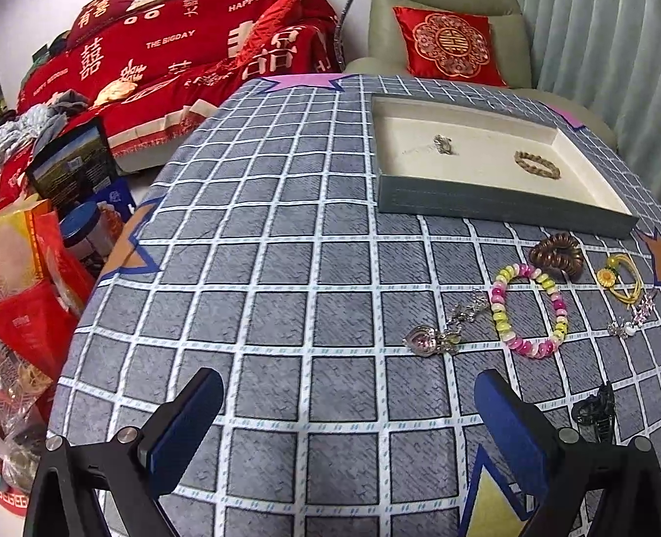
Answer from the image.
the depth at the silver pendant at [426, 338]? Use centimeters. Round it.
approximately 16 cm

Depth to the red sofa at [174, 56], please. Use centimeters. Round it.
approximately 117 cm

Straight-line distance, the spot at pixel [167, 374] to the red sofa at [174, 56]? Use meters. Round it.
approximately 1.75 m

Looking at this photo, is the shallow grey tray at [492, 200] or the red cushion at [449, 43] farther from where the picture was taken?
the red cushion

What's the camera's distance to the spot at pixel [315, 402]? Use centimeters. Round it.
approximately 14 cm

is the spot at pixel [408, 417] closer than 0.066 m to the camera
no

